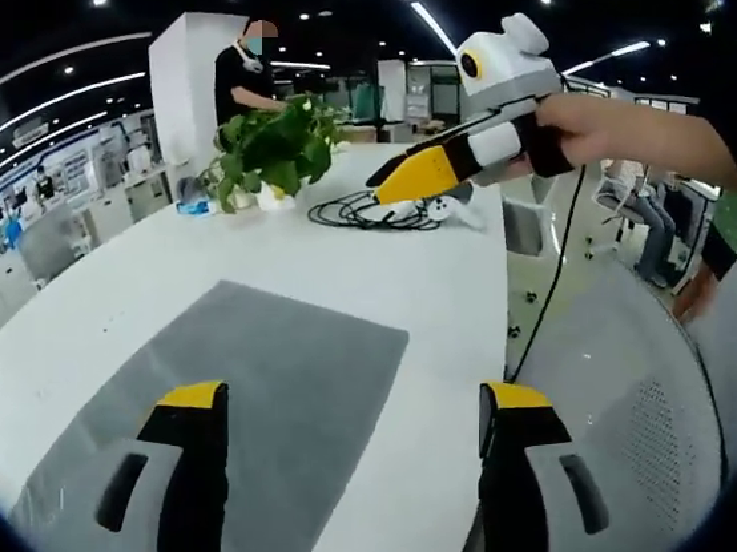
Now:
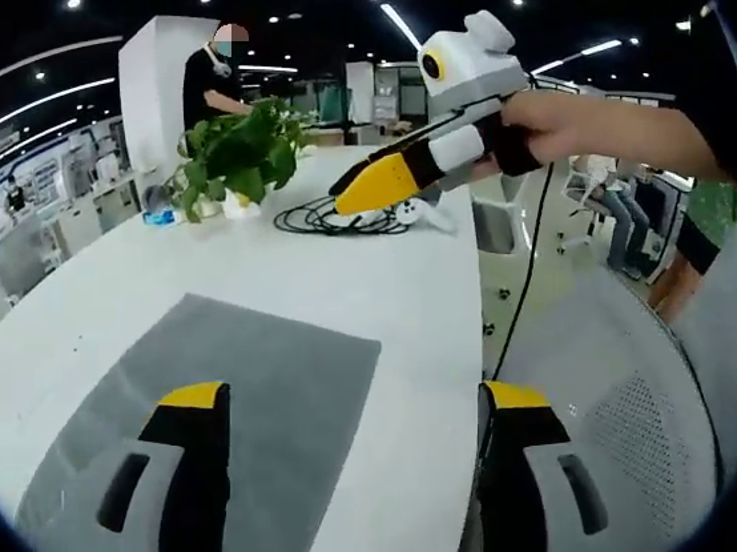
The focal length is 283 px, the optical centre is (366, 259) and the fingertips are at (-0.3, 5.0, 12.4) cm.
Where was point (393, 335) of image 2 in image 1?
[421, 329]
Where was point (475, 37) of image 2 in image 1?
[512, 39]
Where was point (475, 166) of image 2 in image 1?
[510, 164]
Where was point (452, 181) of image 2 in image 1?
[486, 178]
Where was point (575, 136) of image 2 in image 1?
[606, 139]
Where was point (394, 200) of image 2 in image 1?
[431, 192]
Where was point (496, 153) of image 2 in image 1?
[530, 153]
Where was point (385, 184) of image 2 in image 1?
[425, 175]
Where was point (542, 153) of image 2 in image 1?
[573, 155]
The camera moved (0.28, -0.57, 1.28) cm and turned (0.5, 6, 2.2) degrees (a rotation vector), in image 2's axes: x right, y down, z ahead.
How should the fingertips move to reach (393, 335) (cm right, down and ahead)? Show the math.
In image 1: (421, 329)
Lens distortion: small
With the camera's turn undone = (421, 329) rotated by (-0.5, -6, -2.2) degrees = (393, 329)
Disparity in y = 329 - 335 = -6 px, too small to triangulate
Depth ≈ 33.9 cm
Right of the camera ≈ 3.3 cm
Down from the camera ≈ 9.4 cm
Offset = (right, down, depth) - fingertips = (3.3, 9.4, 33.9) - (-0.3, 5.0, 12.4) = (3.6, 4.4, 21.5) cm
Between the fingers? no
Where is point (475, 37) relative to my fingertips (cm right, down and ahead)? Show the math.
In image 1: (512, 39)
Lens distortion: too large to triangulate
Depth ≈ 14.7 cm
Right of the camera ≈ 8.0 cm
Down from the camera ≈ -16.2 cm
Offset = (right, down, depth) - fingertips = (8.0, -16.2, 14.7) - (-0.3, 5.0, 12.4) = (8.3, -21.2, 2.3) cm
Between the fingers? no
